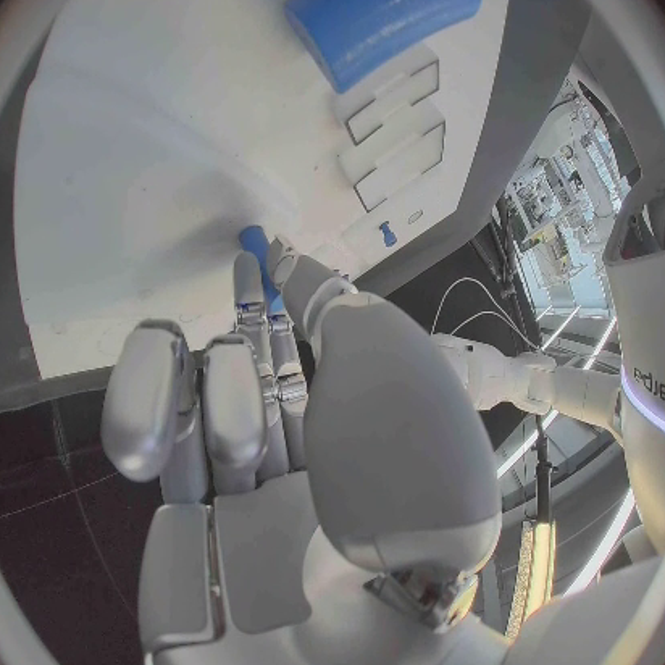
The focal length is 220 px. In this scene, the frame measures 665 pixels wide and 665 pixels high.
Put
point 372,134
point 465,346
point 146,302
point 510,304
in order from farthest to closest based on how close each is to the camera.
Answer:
point 510,304 > point 465,346 > point 146,302 > point 372,134

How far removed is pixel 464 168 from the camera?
19.4 cm

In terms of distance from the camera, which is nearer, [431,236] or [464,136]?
[464,136]

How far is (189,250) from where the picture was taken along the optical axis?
12.3 cm

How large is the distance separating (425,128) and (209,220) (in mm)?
137

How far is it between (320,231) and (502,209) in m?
0.708

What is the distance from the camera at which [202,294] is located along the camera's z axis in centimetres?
17.3

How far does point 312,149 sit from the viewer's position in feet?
0.352

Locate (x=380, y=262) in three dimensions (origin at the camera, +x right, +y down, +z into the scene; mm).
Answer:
(82, -98, 369)

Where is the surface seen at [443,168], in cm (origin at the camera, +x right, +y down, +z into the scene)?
(10.9, -12.9, 17.8)

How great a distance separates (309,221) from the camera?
168mm

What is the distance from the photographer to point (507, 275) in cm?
61.0

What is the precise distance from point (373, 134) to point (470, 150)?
0.148 m

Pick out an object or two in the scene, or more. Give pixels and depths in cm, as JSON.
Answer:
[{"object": "small blue peg", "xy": [255, 250], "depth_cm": 12.3}]

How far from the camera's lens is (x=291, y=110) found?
0.266ft

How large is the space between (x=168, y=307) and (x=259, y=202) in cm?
11.2

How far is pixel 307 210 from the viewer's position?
154mm
